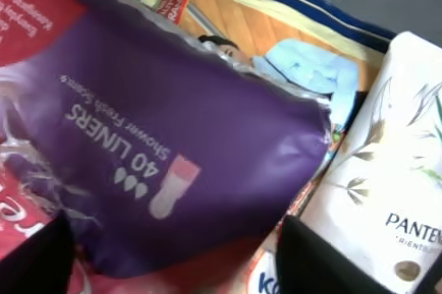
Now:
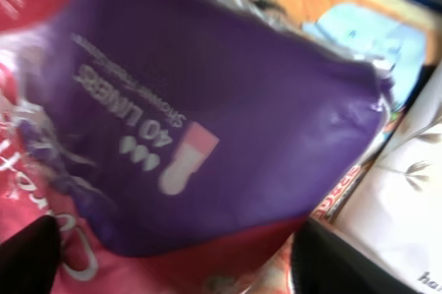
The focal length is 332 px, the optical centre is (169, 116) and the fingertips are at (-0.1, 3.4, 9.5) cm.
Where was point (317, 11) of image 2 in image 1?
[265, 46]
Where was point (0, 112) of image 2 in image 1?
out of view
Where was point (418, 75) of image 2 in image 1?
[353, 100]
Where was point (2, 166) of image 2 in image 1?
out of view
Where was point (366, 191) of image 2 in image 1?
[316, 206]
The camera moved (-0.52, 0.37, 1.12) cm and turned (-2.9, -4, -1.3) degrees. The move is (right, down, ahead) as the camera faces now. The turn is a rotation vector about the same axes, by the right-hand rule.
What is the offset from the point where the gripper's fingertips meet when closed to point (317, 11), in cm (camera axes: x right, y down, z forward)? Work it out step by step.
In image 1: (265, 46)
Lens distortion: small
Without the rotation = (265, 46) rotated by (2.9, 4, 1.3) degrees = (294, 29)
Disparity in x = 294 - 317 = -23 px
Pixels from centre = 294 - 169 = 125 px
Depth = (focal length * move right - pixels from centre * move ahead) / disparity = (332 * (-0.52) - 125 * 1.12) / (-23) = (-172.64 - 140) / (-23) = -312.64 / (-23) = 13.6 cm
Right of the camera = (x - centre x) * depth / focal length = (317 - 169) * 13.6 / 332 = 6.1 cm
Down from the camera = (y - centre y) * depth / focal length = (11 - 116) * 13.6 / 332 = -4.3 cm
Offset = (right, down, depth) - fingertips = (6.1, -4.3, 13.6) - (-0.1, 3.4, 9.5) = (6.2, -7.7, 4.1) cm
Between the fingers? no
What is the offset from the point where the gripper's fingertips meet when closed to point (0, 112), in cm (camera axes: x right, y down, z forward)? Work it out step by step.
In image 1: out of view, so can't triangulate
Estimated depth: about 10.1 cm
Right of the camera = (x - centre x) * depth / focal length = (0 - 169) * 10.1 / 332 = -5.1 cm
Down from the camera = (y - centre y) * depth / focal length = (112 - 116) * 10.1 / 332 = -0.1 cm
Offset = (right, down, depth) - fingertips = (-5.1, -0.1, 10.1) - (-0.1, 3.4, 9.5) = (-5.0, -3.5, 0.6) cm
Between the fingers? no
